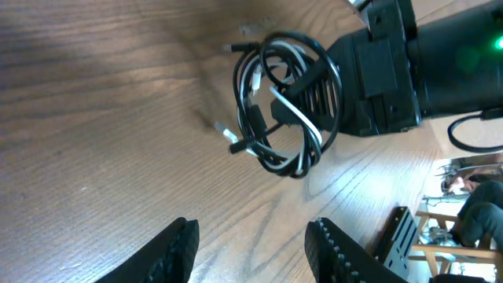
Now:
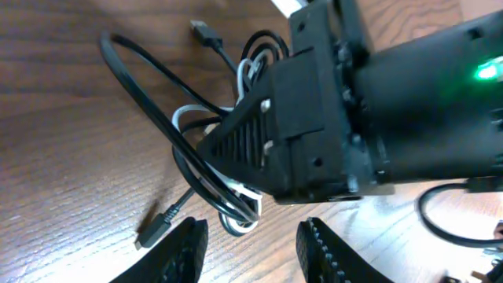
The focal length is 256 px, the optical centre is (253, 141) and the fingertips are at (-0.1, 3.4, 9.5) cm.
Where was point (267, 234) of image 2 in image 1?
[245, 187]
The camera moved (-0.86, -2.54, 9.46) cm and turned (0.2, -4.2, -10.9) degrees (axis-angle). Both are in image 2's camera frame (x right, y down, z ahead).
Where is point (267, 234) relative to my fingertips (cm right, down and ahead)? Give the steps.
Same point in image 1: (245, 187)
Lens distortion: small
With the camera's turn undone = (245, 187) rotated by (-0.2, 4.2, 10.9) degrees = (255, 187)
Disparity in y = 187 - 234 = -47 px
Pixels from centre = 187 - 141 = 46 px
Depth = (focal length * move down - pixels from centre * move ahead) / disparity = (256 * (-2.54) - 46 * 9.46) / (-47) = (-650.24 - 435.16) / (-47) = -1085.4 / (-47) = 23.1 cm
Right of the camera = (x - centre x) * depth / focal length = (267 - 253) * 23.1 / 256 = 1.3 cm
Down from the camera = (y - centre y) * depth / focal length = (234 - 141) * 23.1 / 256 = 8.4 cm
Offset = (right, down, depth) - fingertips = (1.3, 8.4, 23.1) - (-0.1, 3.4, 9.5) = (1.4, 5.0, 13.6) cm
Between the fingers? no
